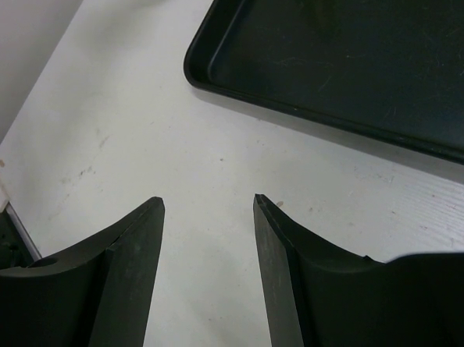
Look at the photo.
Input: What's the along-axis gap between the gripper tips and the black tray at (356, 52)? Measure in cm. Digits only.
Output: 14.0
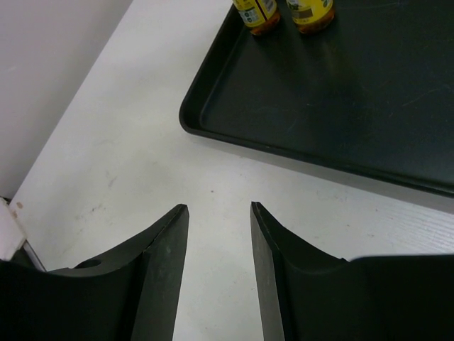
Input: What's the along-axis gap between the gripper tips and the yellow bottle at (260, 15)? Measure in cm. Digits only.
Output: 27.8
